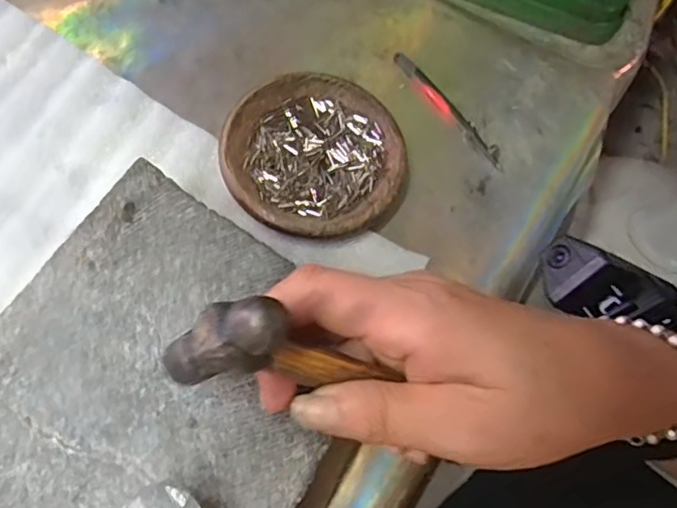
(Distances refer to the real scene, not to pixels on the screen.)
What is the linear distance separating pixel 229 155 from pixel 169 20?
13.1 centimetres

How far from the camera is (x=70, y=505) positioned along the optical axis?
215 millimetres

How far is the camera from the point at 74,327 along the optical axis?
0.24 meters

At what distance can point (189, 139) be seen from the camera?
356 millimetres

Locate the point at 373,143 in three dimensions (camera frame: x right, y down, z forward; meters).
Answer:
(0.020, -0.070, 0.366)

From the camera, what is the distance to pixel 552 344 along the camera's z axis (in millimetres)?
204

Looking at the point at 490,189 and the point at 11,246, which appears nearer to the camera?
the point at 11,246

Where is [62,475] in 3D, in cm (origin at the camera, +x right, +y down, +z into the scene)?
(-11.1, 8.9, 21.9)

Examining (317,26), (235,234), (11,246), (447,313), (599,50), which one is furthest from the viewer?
(599,50)

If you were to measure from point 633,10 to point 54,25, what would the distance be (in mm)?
449

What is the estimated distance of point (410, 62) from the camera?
0.41 meters

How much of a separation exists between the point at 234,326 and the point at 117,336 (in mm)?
98

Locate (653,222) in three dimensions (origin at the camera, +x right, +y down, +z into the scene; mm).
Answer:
(476, -51, 966)

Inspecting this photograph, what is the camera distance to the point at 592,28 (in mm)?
465

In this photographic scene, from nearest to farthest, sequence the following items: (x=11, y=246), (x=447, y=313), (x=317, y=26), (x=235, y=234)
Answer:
1. (x=447, y=313)
2. (x=235, y=234)
3. (x=11, y=246)
4. (x=317, y=26)

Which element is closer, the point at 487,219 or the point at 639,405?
the point at 639,405

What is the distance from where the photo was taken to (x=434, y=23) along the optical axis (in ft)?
1.41

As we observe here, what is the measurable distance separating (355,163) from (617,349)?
0.617 feet

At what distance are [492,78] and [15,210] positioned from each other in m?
0.33

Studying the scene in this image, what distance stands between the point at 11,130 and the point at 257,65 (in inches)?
6.63

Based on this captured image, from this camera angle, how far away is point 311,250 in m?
0.34

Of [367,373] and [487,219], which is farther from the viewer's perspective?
[487,219]

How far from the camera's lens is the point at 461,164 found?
15.15 inches
